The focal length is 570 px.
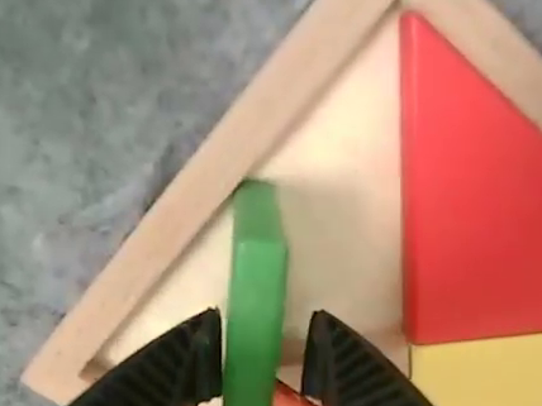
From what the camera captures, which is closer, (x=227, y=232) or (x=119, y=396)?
(x=119, y=396)

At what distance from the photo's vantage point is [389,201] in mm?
124

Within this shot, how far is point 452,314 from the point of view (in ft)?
0.413

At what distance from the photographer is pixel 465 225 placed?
0.120 meters

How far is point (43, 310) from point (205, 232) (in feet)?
0.143

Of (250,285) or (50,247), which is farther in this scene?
(50,247)

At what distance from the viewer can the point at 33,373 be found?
12.6cm

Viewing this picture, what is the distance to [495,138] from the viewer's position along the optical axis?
11.5 centimetres

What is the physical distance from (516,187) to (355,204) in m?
0.032

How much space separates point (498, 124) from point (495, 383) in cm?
6.0

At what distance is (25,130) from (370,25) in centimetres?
7.2

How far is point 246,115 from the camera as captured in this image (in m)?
0.113

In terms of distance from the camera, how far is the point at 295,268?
129mm

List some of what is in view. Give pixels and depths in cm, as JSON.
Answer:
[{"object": "tray", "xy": [271, 86], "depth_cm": 11.2}, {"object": "red triangle", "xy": [499, 214], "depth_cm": 12.0}]

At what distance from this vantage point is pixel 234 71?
118mm

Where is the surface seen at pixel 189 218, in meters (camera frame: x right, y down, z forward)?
(-0.017, 0.003, 0.119)

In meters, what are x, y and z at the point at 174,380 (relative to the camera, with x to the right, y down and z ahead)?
(-0.017, 0.031, 0.100)
